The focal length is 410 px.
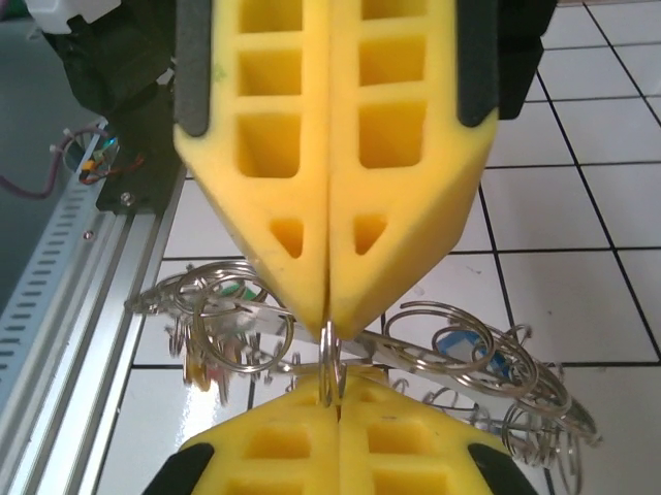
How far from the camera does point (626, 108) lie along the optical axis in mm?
440

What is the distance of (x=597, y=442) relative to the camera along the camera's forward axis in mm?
263

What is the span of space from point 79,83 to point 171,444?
30.1 centimetres

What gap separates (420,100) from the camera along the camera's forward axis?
6.1 cm

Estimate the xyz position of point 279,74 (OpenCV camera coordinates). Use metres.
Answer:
(-0.008, -0.030, 0.068)

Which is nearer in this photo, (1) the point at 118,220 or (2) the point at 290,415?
(2) the point at 290,415

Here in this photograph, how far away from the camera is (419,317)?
1.065 feet

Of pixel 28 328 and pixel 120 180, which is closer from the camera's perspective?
pixel 28 328

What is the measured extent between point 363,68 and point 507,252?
32.4cm

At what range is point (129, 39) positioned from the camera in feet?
1.114

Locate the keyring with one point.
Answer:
(333, 363)

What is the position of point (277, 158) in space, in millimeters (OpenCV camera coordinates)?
(-9, -16, 71)

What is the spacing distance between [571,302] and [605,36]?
0.401 m

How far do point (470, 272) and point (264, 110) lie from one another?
311mm

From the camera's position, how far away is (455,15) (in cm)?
6.2

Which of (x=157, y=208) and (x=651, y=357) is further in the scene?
(x=157, y=208)

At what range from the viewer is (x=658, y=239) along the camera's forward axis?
349 millimetres

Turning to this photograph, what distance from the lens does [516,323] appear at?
0.317 meters
